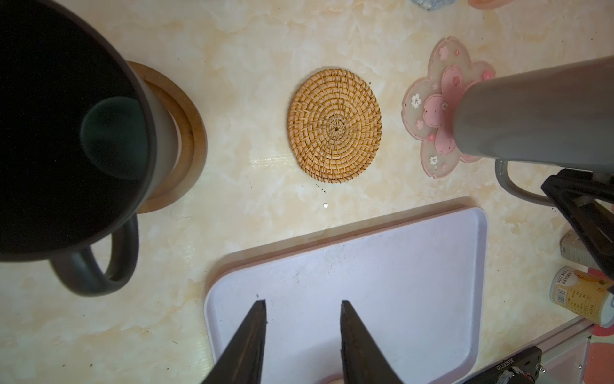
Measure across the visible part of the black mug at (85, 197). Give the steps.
Real size ≈ 11.2 cm
Endpoints: (85, 22), (85, 296)
Size in the image = 296 - 22 = 274 px
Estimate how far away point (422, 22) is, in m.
0.241
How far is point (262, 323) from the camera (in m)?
0.085
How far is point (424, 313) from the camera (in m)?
0.313
